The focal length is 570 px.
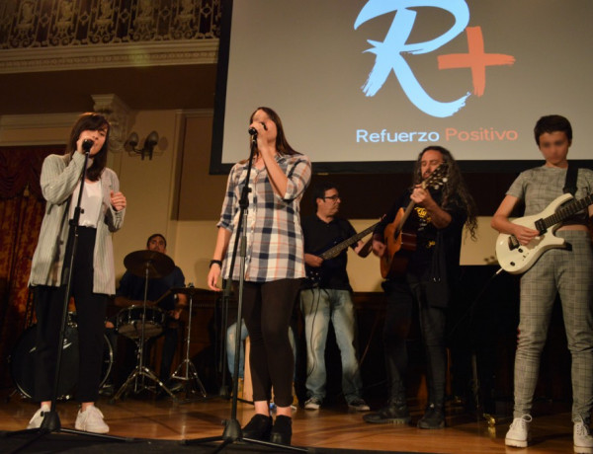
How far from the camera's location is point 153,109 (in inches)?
261

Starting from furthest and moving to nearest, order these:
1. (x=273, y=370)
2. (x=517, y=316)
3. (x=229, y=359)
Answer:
(x=229, y=359)
(x=517, y=316)
(x=273, y=370)

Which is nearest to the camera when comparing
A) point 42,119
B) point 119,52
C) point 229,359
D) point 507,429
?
point 507,429

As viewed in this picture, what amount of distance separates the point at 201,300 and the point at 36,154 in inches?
109

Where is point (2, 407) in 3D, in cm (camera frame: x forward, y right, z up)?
(399, -204, -125)

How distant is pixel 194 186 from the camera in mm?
6465

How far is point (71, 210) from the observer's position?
8.59ft

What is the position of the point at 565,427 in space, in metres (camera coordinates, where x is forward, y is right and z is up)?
(3.25, 1.52, -1.14)

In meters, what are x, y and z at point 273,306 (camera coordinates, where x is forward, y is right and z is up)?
(2.23, -0.09, -0.31)

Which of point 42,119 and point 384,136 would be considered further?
point 42,119

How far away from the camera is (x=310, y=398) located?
4.18m

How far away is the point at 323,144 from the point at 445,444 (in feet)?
8.34

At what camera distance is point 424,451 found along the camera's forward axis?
2.32m

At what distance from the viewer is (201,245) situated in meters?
6.30

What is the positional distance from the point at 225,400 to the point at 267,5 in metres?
3.30

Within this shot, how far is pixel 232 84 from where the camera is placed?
472 cm

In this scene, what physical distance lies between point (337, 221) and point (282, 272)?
2.28 metres

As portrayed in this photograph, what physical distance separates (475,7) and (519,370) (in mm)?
3019

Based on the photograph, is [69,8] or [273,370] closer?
[273,370]

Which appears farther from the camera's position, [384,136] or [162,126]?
[162,126]

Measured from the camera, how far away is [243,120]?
4617 millimetres

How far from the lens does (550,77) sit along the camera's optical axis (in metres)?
4.25

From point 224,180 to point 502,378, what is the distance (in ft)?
11.5
